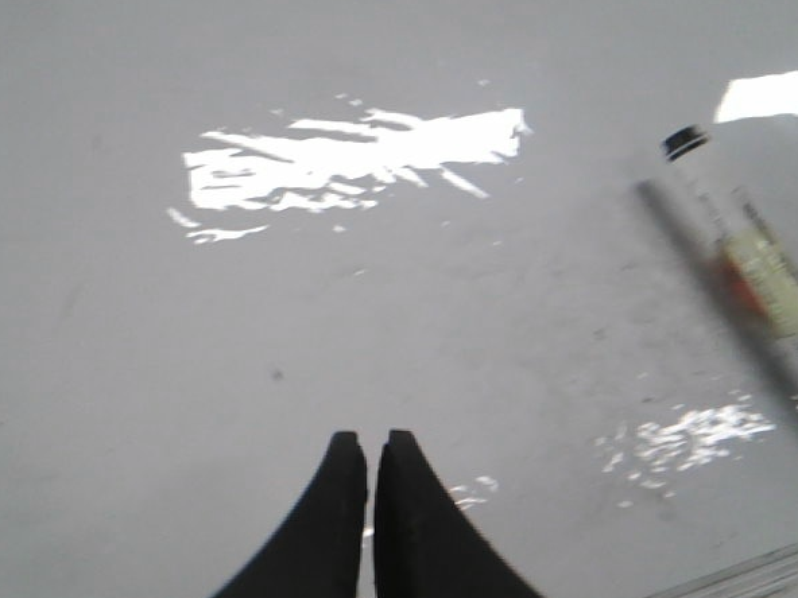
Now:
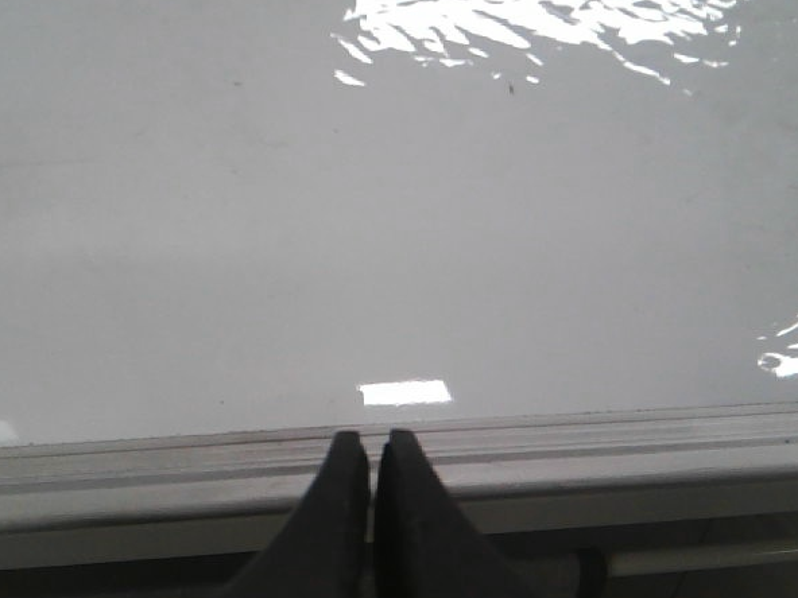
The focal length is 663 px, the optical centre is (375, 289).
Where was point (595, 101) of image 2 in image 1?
[356, 387]
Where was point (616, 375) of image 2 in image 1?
out of view
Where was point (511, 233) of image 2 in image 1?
hidden
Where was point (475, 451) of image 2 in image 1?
out of view
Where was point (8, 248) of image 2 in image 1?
out of view
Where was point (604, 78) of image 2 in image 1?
[361, 364]
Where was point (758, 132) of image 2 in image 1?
[505, 386]
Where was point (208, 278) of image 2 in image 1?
out of view
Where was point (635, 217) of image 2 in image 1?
hidden
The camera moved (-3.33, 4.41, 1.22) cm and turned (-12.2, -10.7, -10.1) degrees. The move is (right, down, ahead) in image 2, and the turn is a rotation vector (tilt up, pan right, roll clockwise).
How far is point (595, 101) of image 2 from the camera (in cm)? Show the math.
In image 1: (356, 387)
Lens distortion: small
Corrected for the turn = (356, 387) rotated by (12.2, 10.7, 10.1) degrees = (476, 252)
Shift in y = 252 - 101 = 151 px
Pixels from centre = 252 - 289 = -37 px
Depth = (focal length × move down - pixels from centre × move ahead) / shift = (663 × 4.41 - (-37) × 1.22) / 151 = (2923.83 - (-45.14)) / 151 = 2968.97 / 151 = 19.7 cm
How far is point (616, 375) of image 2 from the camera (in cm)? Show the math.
In image 1: out of view, so can't triangulate
Estimated depth ≈ 18.8 cm
